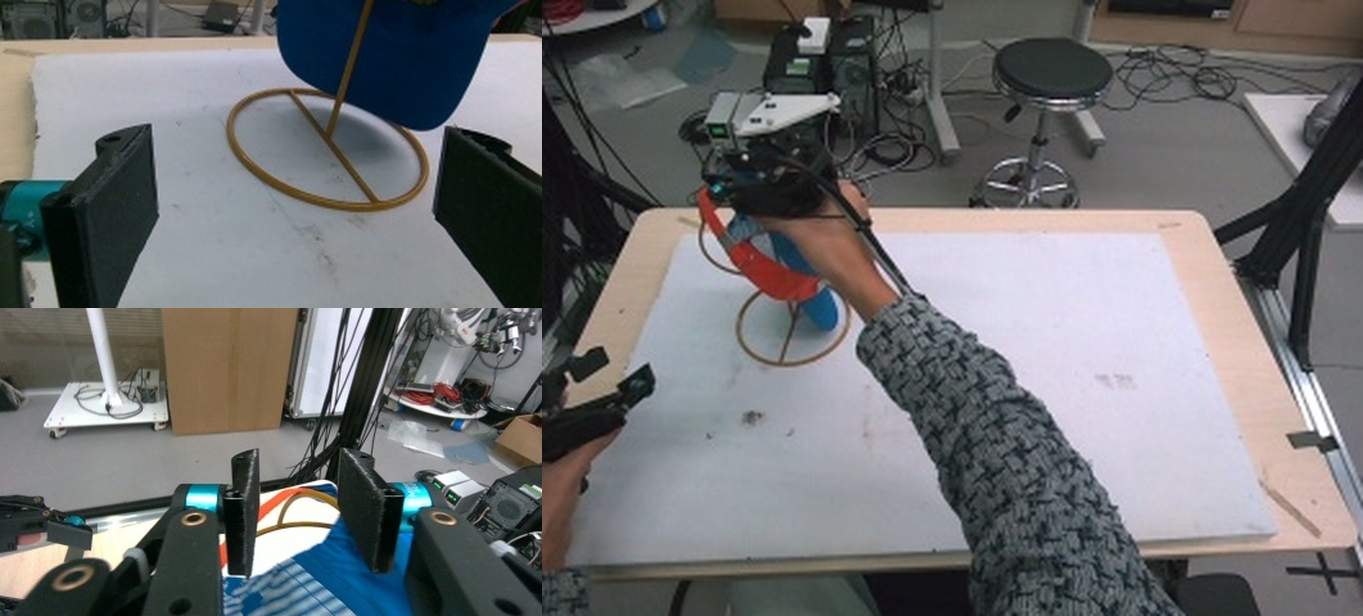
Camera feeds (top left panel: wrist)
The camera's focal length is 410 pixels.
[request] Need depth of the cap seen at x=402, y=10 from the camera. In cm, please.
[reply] Roughly 30.3 centimeters.
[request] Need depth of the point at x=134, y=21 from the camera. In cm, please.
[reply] Roughly 211.2 centimeters.
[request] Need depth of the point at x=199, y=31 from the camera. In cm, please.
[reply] Roughly 224.2 centimeters.
